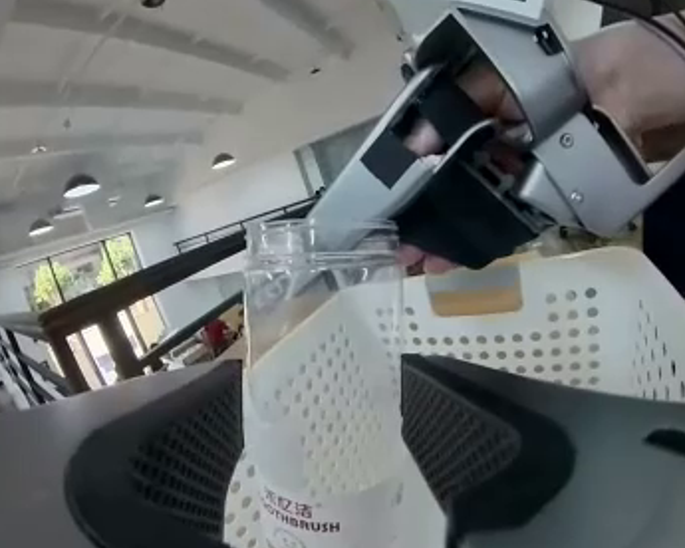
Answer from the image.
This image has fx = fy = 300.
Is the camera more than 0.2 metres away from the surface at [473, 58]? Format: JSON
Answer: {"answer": false}
